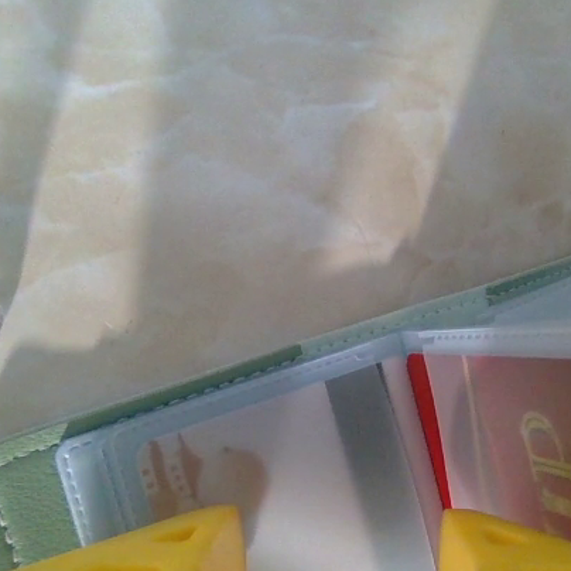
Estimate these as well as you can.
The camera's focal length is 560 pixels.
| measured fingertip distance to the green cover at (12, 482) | 0.053 metres |
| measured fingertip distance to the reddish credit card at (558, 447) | 0.039 metres |
